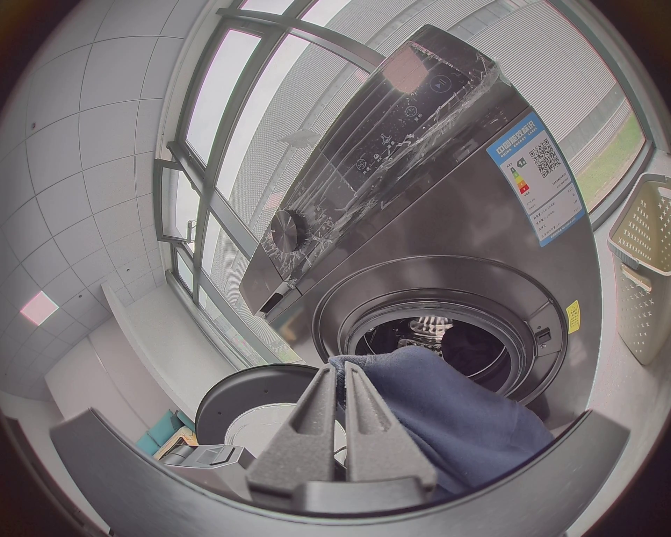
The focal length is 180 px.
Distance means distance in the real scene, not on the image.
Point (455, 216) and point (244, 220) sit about 165 centimeters from each other.
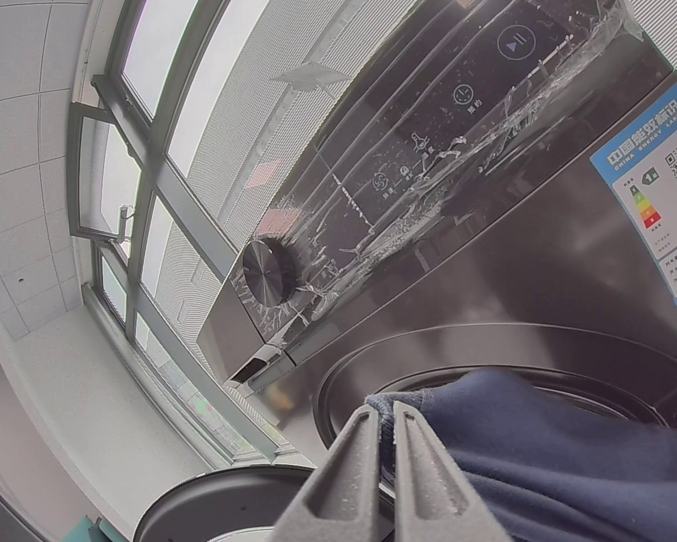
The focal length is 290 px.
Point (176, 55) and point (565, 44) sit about 174 centimeters from each other.
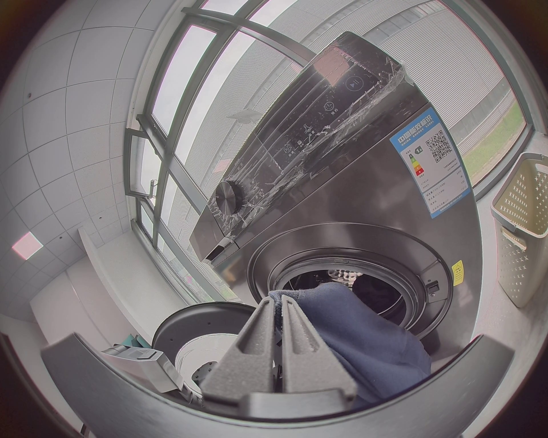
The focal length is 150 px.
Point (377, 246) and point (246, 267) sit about 27 centimeters from each other.
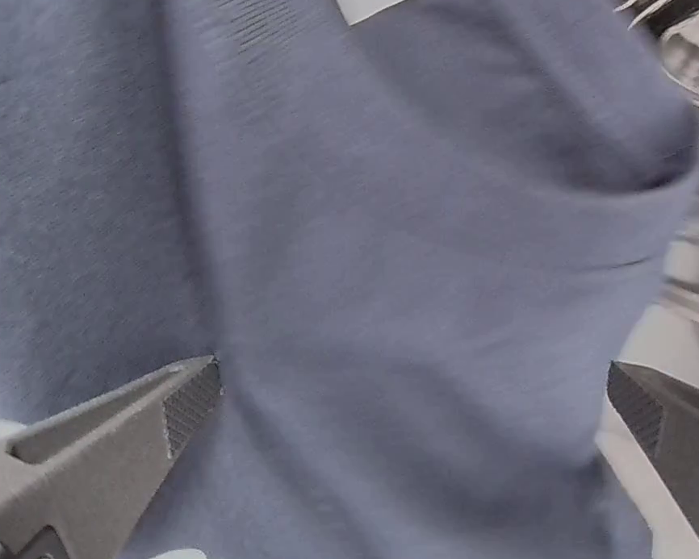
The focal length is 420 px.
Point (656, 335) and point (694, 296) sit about 7 centimeters from each other.
